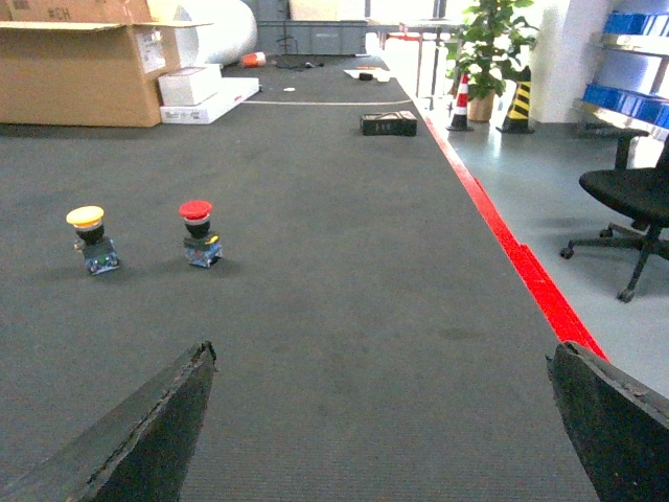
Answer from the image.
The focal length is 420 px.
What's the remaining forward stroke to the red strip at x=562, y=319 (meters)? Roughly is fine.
0.29
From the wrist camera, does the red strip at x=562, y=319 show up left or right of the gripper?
right
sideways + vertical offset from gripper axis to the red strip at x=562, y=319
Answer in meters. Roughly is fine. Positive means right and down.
(0.23, 0.22)
